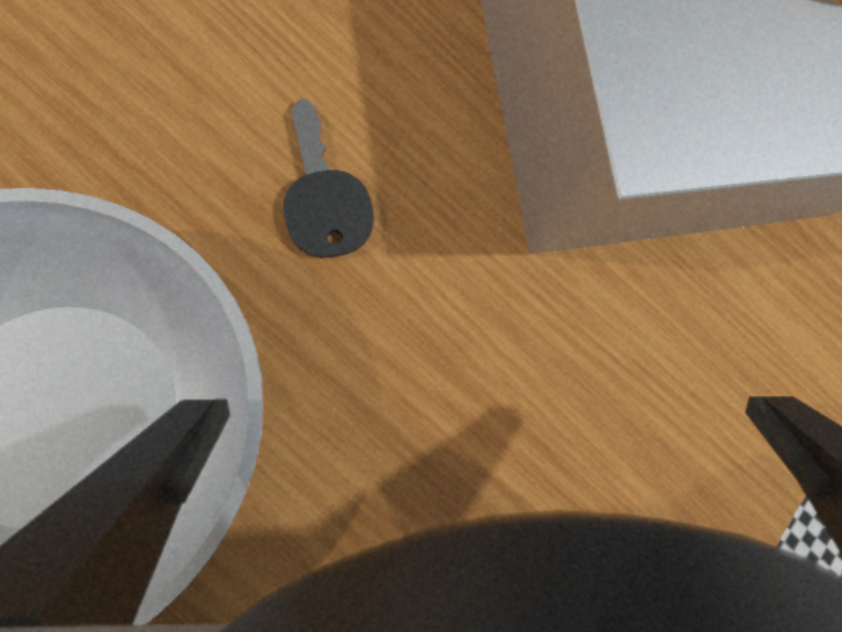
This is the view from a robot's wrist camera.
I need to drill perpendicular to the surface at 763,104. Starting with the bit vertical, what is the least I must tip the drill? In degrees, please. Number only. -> 0
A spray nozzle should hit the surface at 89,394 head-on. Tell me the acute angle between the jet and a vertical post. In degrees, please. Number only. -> 0
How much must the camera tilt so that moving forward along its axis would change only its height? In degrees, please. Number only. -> 11
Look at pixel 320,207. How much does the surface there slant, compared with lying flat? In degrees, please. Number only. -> 0
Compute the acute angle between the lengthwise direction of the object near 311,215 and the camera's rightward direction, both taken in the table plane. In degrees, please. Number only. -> 76
